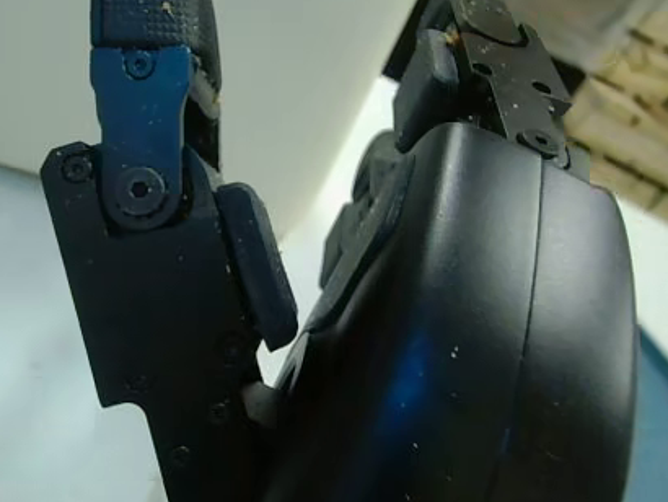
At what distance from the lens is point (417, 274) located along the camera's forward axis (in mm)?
67

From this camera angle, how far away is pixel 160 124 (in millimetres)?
71

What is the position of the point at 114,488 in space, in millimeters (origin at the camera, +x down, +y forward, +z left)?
(83, 167, 77)

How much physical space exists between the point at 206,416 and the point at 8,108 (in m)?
0.216

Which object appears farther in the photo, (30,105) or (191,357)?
(30,105)

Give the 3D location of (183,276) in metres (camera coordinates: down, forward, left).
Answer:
(0.004, 0.071, 0.022)

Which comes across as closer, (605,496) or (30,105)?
(605,496)

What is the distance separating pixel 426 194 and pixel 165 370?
0.046 metres

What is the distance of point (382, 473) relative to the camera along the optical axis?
0.188 feet

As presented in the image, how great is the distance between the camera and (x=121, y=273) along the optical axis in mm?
70

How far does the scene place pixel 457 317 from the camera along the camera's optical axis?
0.064 metres

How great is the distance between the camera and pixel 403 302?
0.214ft

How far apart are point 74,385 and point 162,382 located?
0.141 metres

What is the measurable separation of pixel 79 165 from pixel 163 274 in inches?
0.82

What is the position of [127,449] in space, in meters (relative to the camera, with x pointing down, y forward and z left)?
(0.074, 0.177, 0.077)

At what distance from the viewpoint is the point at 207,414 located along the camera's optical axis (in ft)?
0.232

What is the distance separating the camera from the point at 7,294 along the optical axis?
196 millimetres

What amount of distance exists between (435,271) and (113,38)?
58mm

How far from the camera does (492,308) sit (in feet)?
0.218

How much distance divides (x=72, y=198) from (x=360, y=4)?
165 millimetres

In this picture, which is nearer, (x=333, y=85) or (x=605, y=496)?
(x=605, y=496)
